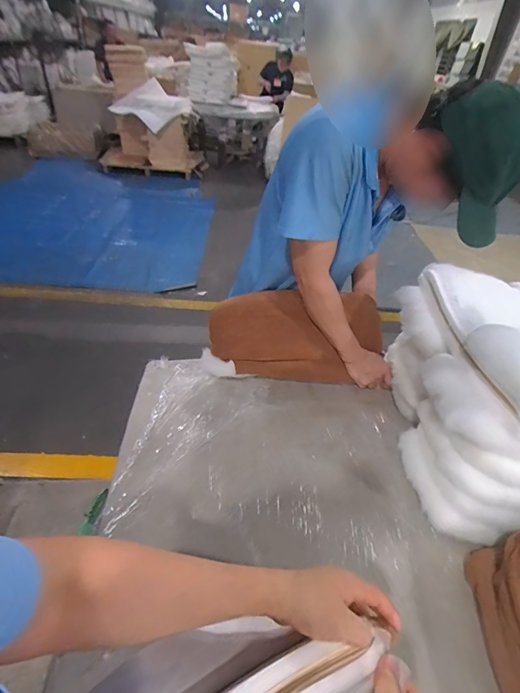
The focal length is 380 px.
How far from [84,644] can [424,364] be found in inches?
26.62

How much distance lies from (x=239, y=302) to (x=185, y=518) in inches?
18.39

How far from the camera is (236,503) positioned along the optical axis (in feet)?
2.399

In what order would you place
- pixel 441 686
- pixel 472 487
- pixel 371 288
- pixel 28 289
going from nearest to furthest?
pixel 441 686, pixel 472 487, pixel 371 288, pixel 28 289

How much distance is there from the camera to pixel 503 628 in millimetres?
573

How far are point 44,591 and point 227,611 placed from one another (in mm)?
179

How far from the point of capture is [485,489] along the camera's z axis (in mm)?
643

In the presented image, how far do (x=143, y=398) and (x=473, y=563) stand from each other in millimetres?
747

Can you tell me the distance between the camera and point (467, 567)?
66.0 cm

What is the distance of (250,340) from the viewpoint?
0.927 m

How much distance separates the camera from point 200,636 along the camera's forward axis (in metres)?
0.427

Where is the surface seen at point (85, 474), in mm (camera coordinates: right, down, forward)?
(-730, 534, 1583)

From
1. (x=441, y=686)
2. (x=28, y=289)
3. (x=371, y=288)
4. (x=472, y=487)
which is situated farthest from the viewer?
(x=28, y=289)

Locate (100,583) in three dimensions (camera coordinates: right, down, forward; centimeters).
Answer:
(-15.2, 22.6, 36.0)

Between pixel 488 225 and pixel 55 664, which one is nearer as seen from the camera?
pixel 55 664

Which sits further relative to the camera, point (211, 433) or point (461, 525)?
point (211, 433)

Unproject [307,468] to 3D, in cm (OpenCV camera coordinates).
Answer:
(10.1, 26.3, 81.5)

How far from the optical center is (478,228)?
2.243 ft

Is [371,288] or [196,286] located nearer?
[371,288]

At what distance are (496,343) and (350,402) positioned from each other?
40.6cm

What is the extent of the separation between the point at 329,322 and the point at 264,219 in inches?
11.06

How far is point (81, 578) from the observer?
354 millimetres

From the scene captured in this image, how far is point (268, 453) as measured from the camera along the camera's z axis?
0.829 metres
